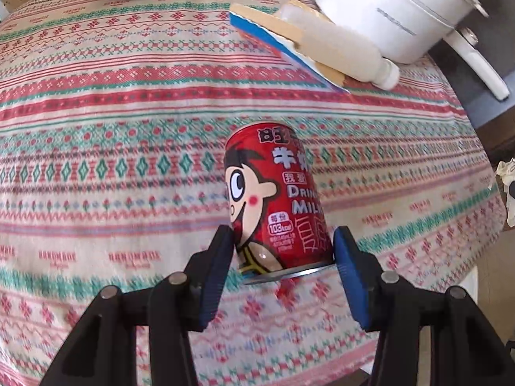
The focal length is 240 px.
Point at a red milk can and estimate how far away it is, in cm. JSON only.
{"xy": [275, 199], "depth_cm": 10.2}
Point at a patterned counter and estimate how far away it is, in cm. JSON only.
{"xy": [97, 128], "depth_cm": 15.1}
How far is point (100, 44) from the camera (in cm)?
17.3
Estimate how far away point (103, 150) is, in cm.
14.9
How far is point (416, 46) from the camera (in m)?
0.27
